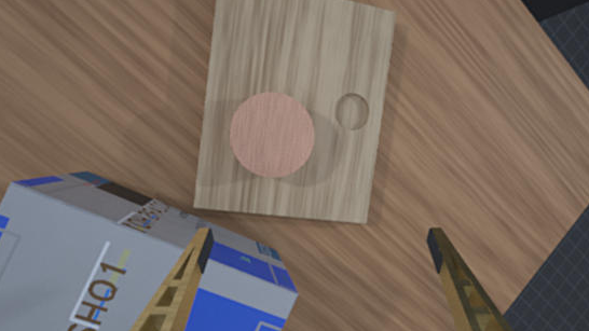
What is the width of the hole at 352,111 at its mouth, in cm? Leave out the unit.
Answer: 2.4
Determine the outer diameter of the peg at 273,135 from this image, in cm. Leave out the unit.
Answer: 4.9
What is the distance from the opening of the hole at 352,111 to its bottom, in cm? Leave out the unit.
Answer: 0.4
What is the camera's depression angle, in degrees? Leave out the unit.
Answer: 79
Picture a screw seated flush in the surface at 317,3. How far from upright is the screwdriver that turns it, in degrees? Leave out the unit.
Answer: 0
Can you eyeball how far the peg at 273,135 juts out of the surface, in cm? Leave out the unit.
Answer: 2.0
